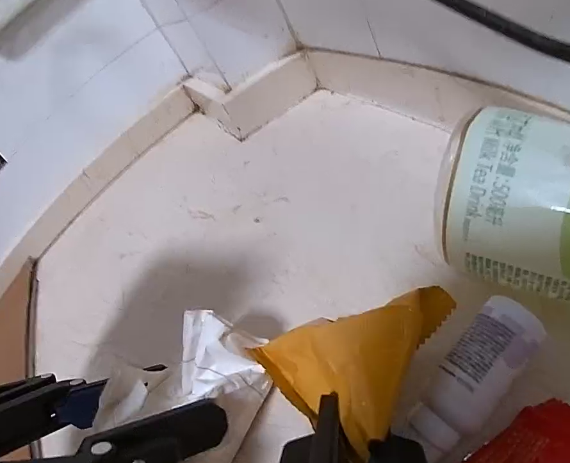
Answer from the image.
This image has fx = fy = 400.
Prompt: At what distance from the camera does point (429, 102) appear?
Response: 8.7 in

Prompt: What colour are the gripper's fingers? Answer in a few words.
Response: Black

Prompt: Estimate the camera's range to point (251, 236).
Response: 9.1 in

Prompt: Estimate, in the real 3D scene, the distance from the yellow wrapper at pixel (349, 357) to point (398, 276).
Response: 2.7 in

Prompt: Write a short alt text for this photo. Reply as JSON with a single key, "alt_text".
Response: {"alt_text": "A black gripper over a pale surface with crumpled wrappers, a small white bottle and a milk tea container lying on its side."}

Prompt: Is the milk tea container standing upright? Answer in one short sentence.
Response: No, it is lying on its side.

